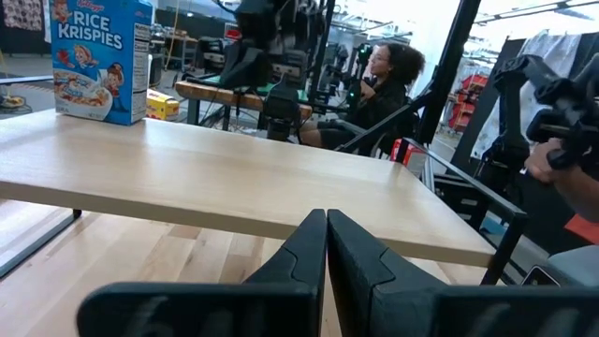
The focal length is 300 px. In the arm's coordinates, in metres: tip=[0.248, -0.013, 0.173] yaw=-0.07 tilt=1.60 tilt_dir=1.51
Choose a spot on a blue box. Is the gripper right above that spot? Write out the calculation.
Blue box: at (100, 27)
Where the gripper would land: (306, 322)
Error right in the image ≈ -0.212 m
Error up in the image ≈ 0.208 m
Image right, in the arm's axes = (cos(yaw), sin(yaw)) = (cos(-0.07), sin(-0.07)) = (0.998, -0.070)
Image up, in the arm's axes = (-sin(yaw), cos(yaw)) = (0.070, 0.998)
Move = error right × image right + error up × image up = -0.212 × (0.998, -0.070) + 0.208 × (0.070, 0.998) = (-0.197, 0.222) m
Goal = tip + move = (0.248, -0.013) + (-0.197, 0.222) = (0.051, 0.209) m
Length of the move = √((-0.197)² + 0.222²) = 0.297 m
Lined up (within 0.02 m)? 0.297 ≥ 0.02, so no
